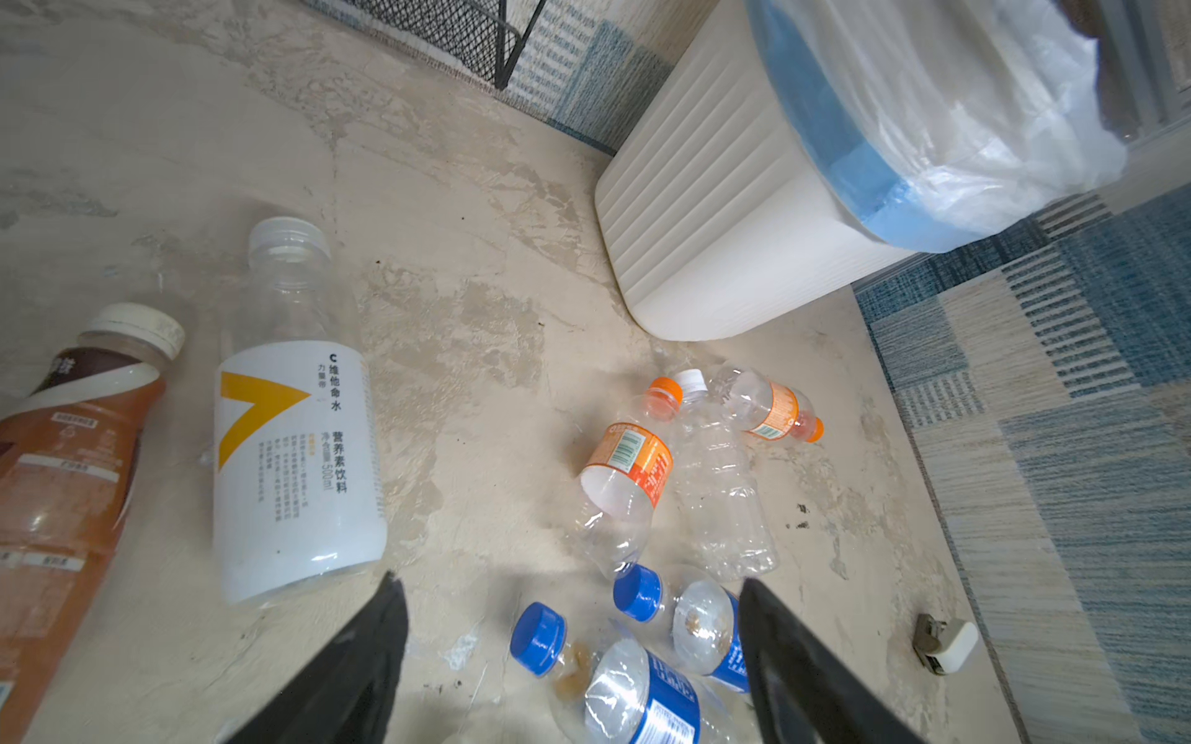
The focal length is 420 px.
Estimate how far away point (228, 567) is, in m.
0.162
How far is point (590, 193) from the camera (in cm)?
46.2
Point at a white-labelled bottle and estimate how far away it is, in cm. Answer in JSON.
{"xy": [299, 507], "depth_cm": 16.9}
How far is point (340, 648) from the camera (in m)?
0.072
